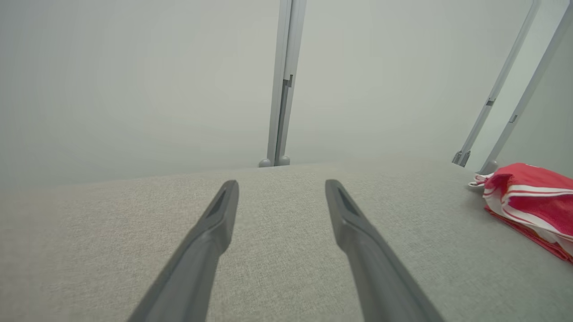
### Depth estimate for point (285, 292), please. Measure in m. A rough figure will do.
around 0.19 meters

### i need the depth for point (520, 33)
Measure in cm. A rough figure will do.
around 84 centimeters

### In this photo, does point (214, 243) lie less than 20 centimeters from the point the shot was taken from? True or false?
true

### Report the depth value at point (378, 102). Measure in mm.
around 782 millimeters

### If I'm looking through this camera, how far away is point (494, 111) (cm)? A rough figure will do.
around 96 centimeters

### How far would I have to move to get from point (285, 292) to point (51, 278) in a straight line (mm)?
around 202 millimeters

